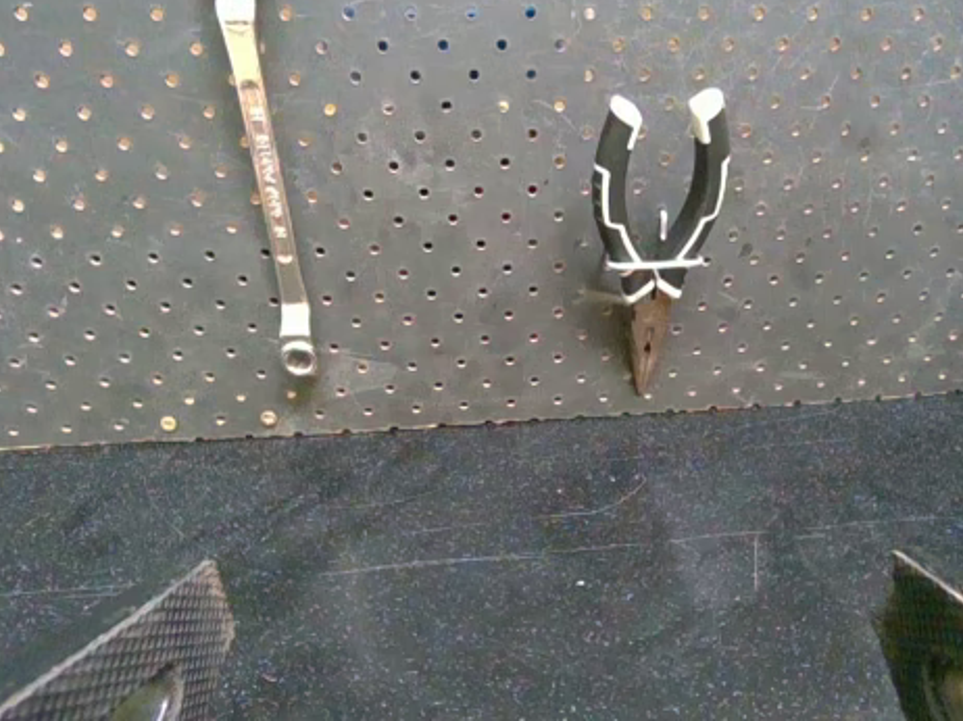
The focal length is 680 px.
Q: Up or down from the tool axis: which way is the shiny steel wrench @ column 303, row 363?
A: down
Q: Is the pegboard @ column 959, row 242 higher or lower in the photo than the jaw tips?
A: higher
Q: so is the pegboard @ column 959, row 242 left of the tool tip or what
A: nope
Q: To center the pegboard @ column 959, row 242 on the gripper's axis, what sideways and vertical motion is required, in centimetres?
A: right by 22.3, then down by 3.6
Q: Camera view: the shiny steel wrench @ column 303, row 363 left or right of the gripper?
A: left
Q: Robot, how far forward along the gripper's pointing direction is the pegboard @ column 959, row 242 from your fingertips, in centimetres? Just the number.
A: 29.0
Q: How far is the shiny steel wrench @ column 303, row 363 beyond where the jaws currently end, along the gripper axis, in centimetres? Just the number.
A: 23.9
